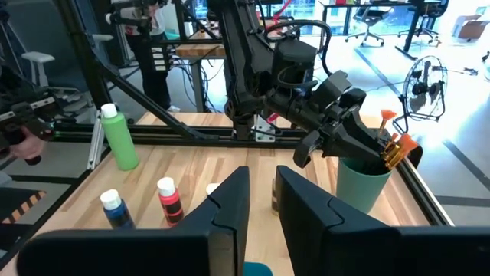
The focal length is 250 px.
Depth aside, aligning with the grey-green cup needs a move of 179 mm right and 162 mm down.
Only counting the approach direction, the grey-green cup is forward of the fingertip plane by 252 mm.
